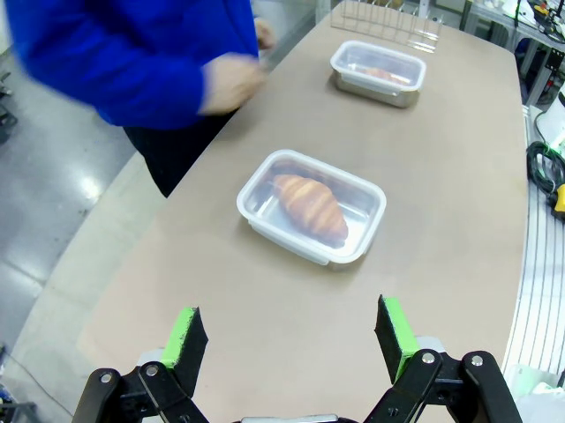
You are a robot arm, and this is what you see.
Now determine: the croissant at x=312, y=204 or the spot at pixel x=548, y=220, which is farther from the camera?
spot at pixel x=548, y=220

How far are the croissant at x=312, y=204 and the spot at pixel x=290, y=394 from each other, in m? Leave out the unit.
0.262

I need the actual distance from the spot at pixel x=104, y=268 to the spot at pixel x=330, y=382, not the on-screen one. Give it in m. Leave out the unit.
1.492

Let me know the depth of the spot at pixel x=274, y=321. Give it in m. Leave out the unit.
0.416

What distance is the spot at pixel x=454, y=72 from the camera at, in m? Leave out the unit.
0.668

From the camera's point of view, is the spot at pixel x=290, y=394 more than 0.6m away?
No.

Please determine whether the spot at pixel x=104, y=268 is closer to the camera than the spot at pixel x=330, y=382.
No.

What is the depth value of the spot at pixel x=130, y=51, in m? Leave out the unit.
0.370

